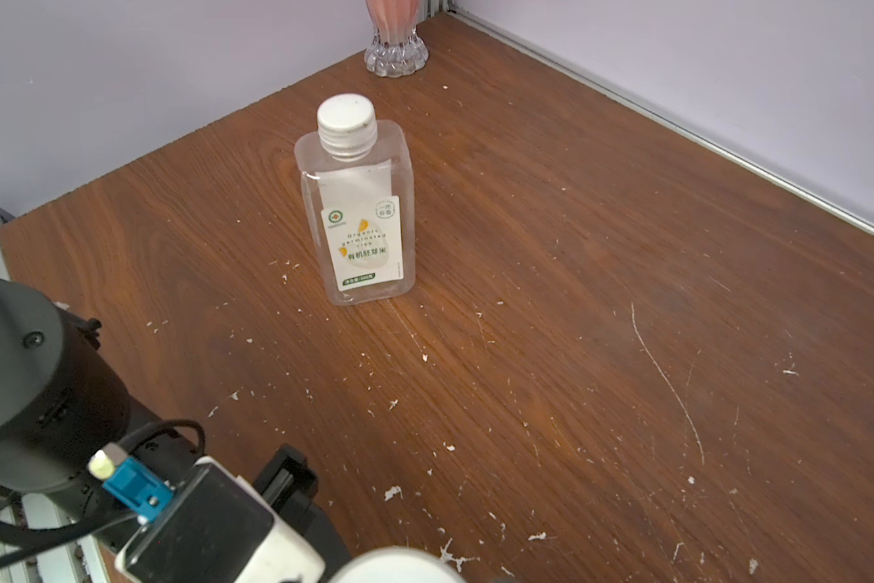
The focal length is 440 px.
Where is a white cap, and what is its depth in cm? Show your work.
Position in the image: (345, 112)
Edge pixels: (342, 94), (351, 158)
Size in pixels = √((351 − 342)² + (158 − 94)²) = 65 px
Actual size ≈ 4.4 cm
Distance = focal length × actual size ÷ size in pixels = 440 × 4.4 ÷ 65 = 29.8 cm
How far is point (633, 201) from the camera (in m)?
0.483
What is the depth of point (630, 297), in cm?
41.6
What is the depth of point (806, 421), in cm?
34.7
